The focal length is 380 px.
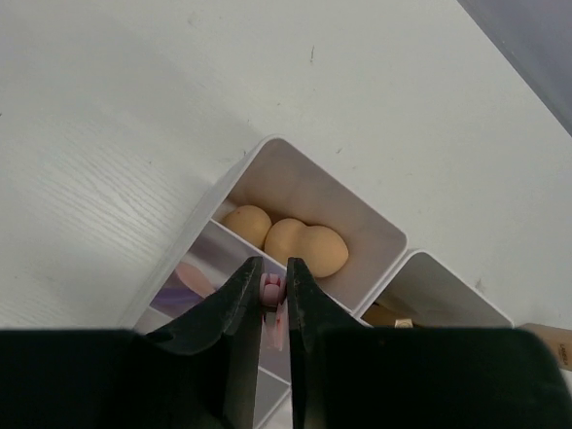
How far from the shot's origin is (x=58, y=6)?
0.266 metres

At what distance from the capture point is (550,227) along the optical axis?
1.495 ft

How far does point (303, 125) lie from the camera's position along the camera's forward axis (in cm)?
33.4

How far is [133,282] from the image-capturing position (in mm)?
268

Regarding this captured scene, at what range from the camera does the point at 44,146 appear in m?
0.255

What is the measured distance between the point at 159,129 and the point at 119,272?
108mm

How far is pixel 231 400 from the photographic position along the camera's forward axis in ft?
0.242

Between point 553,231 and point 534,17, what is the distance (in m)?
0.255

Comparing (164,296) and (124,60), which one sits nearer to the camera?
(164,296)

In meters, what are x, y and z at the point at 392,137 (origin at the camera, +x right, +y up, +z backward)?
(0.104, 0.075, -0.372)

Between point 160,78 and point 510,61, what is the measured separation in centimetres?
41.5

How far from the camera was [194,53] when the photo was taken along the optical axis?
0.301m

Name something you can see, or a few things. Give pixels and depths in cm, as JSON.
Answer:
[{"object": "pink stick", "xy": [271, 292], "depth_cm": 12.7}]

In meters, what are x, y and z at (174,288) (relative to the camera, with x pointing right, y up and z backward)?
(-0.067, -0.045, -0.229)

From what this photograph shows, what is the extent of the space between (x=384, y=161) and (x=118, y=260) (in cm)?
24.9

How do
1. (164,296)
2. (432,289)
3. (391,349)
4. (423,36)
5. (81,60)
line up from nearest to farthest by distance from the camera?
(391,349) → (164,296) → (432,289) → (81,60) → (423,36)

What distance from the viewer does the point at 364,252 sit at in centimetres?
22.6

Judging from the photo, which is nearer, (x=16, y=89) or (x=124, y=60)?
(x=16, y=89)
